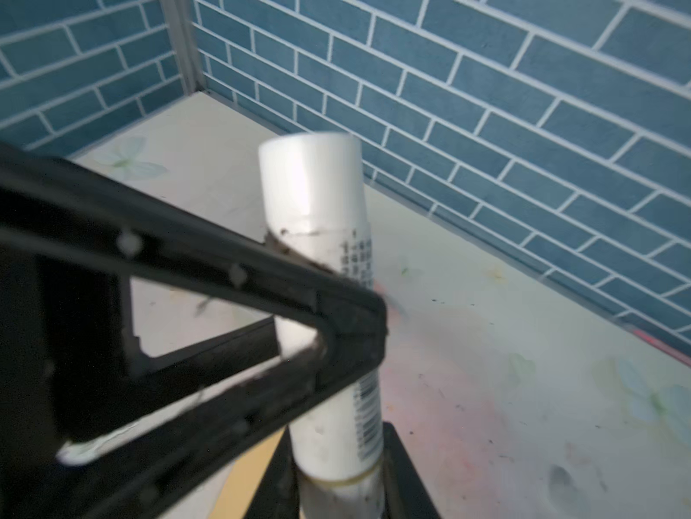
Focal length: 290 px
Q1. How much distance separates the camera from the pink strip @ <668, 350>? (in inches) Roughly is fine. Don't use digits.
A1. Eighteen inches.

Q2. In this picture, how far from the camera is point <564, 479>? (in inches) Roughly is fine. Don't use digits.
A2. Thirteen inches.

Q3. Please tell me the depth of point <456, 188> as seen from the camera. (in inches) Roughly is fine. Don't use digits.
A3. Twenty inches.

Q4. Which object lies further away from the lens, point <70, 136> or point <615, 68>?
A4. Point <70, 136>.

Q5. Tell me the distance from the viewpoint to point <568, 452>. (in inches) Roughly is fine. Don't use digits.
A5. Fourteen inches.

